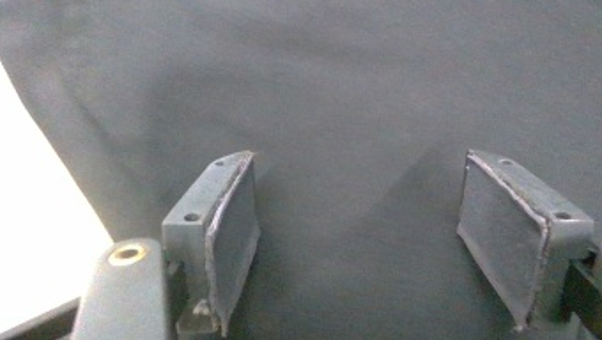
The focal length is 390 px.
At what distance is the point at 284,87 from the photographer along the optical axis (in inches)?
5.08

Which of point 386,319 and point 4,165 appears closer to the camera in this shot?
point 386,319

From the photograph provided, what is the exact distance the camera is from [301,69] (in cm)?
13.1

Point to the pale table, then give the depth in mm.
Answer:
(2,208), 133 mm

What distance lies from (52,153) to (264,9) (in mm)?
87

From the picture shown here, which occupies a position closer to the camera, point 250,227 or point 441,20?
point 250,227

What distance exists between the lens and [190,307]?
7.2 centimetres

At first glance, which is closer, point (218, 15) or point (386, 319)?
point (386, 319)

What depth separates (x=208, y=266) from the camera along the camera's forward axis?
6.9cm

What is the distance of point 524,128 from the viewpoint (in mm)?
120

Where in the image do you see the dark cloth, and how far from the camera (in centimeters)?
(372, 48), 13.5 centimeters

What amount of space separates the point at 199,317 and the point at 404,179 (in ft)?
0.229

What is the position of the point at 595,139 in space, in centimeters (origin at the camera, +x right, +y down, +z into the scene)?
(9.3, -1.0, 11.5)

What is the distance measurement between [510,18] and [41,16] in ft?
0.607

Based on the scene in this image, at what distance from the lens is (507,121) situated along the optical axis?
122 mm

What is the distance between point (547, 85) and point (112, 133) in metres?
0.147

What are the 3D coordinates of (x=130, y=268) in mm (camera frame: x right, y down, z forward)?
(-27, 16, 63)

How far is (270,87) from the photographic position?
129 mm

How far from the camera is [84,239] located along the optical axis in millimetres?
111
